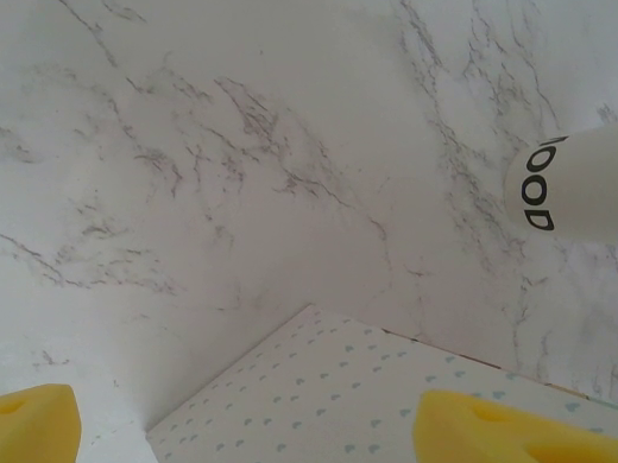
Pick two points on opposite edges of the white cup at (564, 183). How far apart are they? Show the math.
Real size: about 6.2 cm
Endpoints: (564, 137), (564, 236)
Size in the image = 236 - 137 = 99 px
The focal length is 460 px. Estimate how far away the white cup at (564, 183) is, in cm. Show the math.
Depth = focal length * real size / size in the image = 460 * 6.2 / 99 = 28.8 cm
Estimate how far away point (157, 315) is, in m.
0.23
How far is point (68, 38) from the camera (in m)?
0.20
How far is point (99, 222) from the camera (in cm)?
21.0
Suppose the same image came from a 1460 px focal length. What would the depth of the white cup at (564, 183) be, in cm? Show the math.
Depth = focal length * real size / size in the image = 1460 * 6.2 / 99 = 91.4 cm
